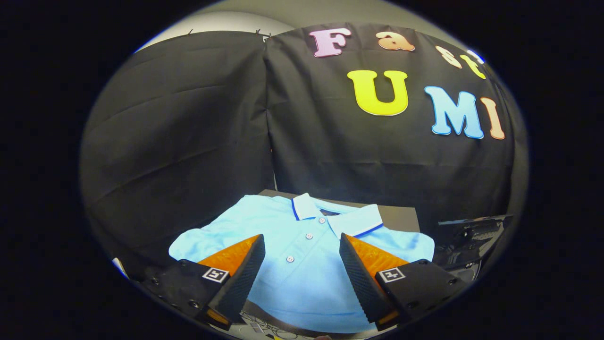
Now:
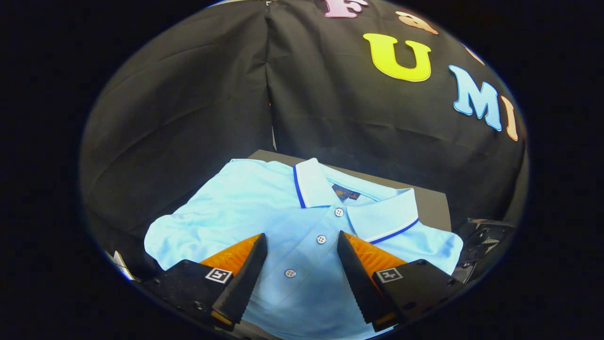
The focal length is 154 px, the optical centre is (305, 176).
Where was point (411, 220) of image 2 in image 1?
[374, 224]
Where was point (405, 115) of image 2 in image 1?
[389, 149]
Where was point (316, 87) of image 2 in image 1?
[309, 133]
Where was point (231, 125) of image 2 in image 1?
[238, 168]
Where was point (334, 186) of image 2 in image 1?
[321, 210]
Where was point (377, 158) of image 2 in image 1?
[369, 193]
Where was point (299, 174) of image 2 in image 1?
[295, 203]
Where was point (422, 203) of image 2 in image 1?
[391, 215]
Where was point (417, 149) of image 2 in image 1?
[404, 178]
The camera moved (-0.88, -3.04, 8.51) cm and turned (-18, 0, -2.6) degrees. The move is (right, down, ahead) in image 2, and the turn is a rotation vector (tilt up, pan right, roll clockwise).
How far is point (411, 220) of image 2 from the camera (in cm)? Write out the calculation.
Same point in image 1: (374, 224)
Lens distortion: too large to triangulate
Depth by eye: about 13.3 cm
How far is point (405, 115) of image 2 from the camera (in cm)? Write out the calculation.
Same point in image 1: (389, 149)
Lens distortion: too large to triangulate
Depth by eye: about 53.6 cm
